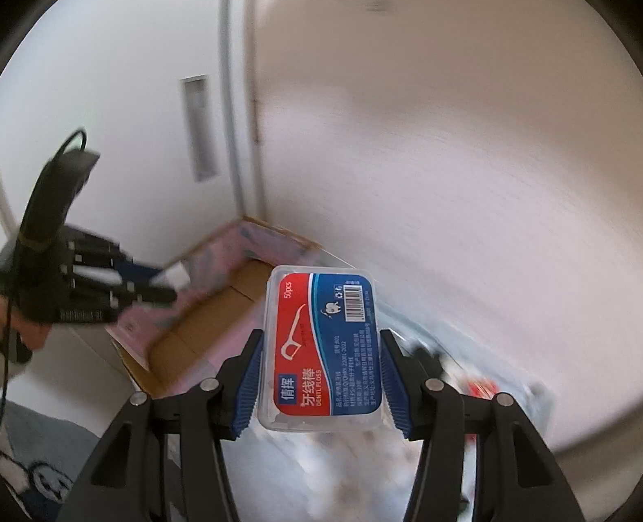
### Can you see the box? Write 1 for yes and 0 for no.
1

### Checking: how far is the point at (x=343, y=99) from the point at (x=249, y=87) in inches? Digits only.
7.5

